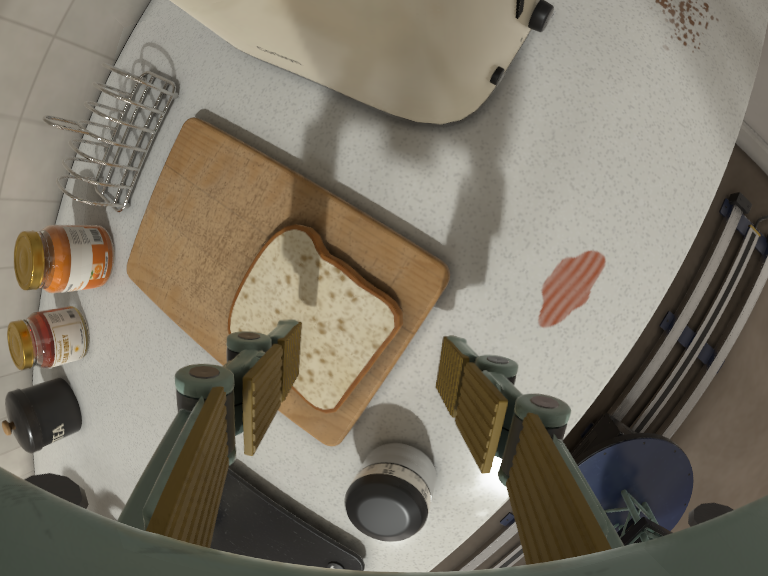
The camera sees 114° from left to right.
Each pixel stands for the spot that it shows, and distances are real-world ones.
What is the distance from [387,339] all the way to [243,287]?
0.377 ft

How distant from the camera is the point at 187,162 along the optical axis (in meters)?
0.29

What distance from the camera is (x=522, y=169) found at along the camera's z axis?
252mm

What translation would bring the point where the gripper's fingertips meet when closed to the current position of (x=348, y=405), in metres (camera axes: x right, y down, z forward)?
(-0.020, 0.046, 0.082)

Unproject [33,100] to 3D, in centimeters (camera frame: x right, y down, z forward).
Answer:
(-39.5, -21.1, 26.8)

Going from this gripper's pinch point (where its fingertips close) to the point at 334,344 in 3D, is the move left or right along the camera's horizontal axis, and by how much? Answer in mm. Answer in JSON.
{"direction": "left", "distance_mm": 27}

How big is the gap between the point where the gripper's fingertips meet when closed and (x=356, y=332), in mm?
63

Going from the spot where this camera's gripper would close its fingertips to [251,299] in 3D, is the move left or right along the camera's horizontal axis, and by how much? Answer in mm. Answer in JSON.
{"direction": "left", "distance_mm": 91}

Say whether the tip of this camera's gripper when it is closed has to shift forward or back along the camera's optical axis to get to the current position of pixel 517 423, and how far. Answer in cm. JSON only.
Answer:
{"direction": "back", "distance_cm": 7.2}

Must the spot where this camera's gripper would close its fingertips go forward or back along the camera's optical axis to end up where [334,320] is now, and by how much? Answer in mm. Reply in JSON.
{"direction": "forward", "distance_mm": 64}

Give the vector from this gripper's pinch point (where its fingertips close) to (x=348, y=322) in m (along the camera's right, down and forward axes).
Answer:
(-0.017, -0.019, 0.061)

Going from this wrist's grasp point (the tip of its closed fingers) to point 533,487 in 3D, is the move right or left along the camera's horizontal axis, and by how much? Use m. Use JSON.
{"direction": "right", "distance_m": 0.050}

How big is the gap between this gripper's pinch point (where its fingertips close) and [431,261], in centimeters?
9.1

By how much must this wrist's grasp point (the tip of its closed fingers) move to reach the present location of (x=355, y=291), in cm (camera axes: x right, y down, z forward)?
(-1.2, -4.0, 5.8)

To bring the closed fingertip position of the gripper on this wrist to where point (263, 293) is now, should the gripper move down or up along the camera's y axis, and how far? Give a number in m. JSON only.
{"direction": "up", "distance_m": 0.038}

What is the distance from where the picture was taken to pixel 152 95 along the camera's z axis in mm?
327

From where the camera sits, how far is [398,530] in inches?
9.27

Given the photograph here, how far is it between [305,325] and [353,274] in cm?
5.1

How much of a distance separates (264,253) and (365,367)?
4.26 inches

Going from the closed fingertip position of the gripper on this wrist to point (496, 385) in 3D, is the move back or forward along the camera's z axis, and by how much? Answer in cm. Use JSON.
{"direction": "back", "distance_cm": 5.1}
